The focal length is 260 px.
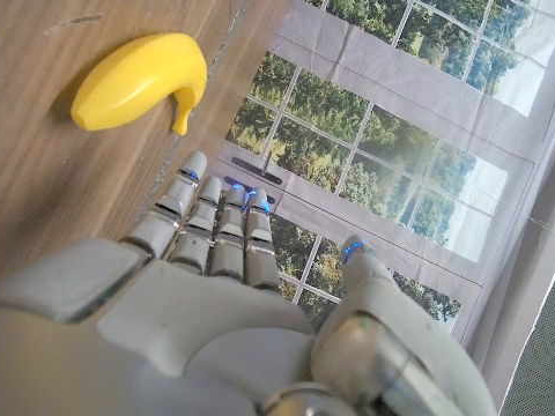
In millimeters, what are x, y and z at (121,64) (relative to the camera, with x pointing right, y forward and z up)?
(-92, 152, 78)

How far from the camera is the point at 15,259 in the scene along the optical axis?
15.9 cm

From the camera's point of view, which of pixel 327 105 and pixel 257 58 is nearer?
pixel 257 58

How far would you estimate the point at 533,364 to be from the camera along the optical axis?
1144 mm

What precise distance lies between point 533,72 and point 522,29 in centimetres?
10.9

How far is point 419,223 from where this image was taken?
2.167ft

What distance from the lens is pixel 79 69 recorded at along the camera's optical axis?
5.81 inches

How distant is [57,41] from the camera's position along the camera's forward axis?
0.421ft

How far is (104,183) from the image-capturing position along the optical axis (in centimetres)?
21.8

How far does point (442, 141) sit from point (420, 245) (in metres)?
0.251

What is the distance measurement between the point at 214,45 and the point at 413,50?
0.588 meters

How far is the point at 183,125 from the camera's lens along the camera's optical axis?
293 millimetres

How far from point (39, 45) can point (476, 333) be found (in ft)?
2.970

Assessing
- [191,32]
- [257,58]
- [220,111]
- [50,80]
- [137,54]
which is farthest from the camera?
[257,58]

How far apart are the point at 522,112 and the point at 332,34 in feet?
1.738

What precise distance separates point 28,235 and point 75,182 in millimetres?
43

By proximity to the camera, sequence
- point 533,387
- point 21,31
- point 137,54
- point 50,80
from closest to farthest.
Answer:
point 21,31 → point 50,80 → point 137,54 → point 533,387

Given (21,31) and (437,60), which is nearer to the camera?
(21,31)

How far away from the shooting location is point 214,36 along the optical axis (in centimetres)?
30.8

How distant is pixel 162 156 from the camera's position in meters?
0.310

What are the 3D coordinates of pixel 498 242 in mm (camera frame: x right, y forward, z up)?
(566, 681, -82)

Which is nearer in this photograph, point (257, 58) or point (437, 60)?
point (257, 58)

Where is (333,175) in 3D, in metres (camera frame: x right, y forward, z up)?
(0.136, 0.641, 0.074)
